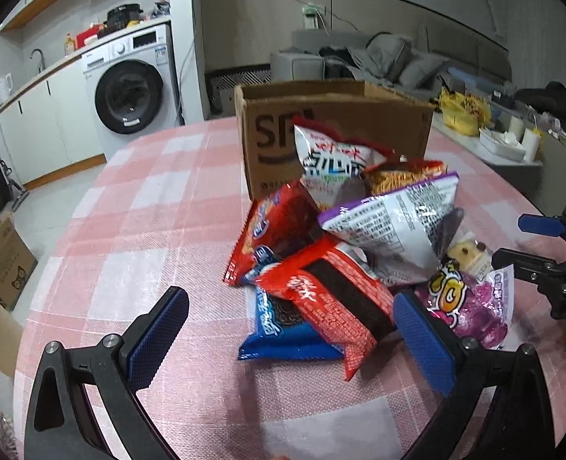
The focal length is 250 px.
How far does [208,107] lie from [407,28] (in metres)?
2.302

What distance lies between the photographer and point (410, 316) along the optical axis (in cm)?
8.9

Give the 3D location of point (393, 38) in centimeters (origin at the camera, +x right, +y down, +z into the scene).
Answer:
(91.8, -158.7, 141.9)

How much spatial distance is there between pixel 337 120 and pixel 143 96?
5.996 feet

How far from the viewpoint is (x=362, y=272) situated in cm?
14.9

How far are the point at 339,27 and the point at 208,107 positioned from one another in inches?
59.49

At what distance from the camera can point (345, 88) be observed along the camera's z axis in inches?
14.67

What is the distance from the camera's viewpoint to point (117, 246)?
26.2 centimetres

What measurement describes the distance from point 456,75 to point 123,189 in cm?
297.5

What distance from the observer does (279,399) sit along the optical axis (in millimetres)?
145

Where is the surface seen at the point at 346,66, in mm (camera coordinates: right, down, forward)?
(444, -1157, 1413)

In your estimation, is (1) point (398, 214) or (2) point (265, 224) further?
(2) point (265, 224)

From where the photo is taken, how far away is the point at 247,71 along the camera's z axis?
1971 millimetres

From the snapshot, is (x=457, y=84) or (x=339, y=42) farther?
(x=339, y=42)

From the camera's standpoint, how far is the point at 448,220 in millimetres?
134

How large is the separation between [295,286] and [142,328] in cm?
10.7

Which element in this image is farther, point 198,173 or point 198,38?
point 198,38

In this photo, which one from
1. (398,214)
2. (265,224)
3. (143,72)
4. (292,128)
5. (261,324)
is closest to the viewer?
(398,214)

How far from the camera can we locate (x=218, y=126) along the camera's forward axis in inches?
21.31

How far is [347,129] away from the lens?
249 mm

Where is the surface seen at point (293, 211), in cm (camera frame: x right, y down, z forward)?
(0.8, -1.4, 18.8)

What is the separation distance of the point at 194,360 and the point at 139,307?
3.26 inches

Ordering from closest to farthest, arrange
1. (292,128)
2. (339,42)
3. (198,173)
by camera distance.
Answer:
1. (292,128)
2. (198,173)
3. (339,42)
